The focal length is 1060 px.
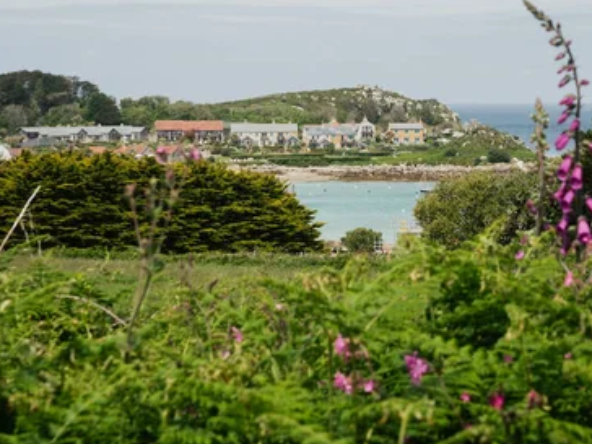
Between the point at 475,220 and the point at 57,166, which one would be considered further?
the point at 475,220

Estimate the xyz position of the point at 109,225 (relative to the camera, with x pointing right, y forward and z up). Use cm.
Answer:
(-449, 2589, -7)

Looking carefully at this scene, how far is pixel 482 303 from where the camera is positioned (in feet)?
9.54

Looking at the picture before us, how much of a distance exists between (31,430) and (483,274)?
4.38 feet

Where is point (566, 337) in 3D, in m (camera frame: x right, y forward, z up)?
(0.71, 2.76, -0.30)

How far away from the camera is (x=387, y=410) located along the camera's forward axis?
2.35 meters

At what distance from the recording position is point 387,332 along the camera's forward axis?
9.55 feet

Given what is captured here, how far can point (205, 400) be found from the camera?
265 cm

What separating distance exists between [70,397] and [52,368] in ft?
0.69

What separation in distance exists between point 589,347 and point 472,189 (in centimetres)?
3186

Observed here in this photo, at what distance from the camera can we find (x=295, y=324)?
3139 mm

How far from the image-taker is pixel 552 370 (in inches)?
108

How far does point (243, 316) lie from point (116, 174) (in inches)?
902

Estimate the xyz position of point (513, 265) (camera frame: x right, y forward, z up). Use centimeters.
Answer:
(71, 344, -14)

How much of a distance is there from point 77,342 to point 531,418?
4.06 ft

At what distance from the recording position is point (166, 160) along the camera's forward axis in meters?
3.87

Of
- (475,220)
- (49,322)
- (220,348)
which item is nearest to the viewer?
(220,348)

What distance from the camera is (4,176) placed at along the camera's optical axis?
26340 millimetres

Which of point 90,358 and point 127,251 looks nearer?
point 90,358

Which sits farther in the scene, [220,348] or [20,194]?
[20,194]

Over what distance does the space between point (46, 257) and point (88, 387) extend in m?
1.76

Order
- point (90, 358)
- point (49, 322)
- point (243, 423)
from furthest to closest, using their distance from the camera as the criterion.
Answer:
1. point (49, 322)
2. point (90, 358)
3. point (243, 423)

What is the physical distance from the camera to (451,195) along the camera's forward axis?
116 ft
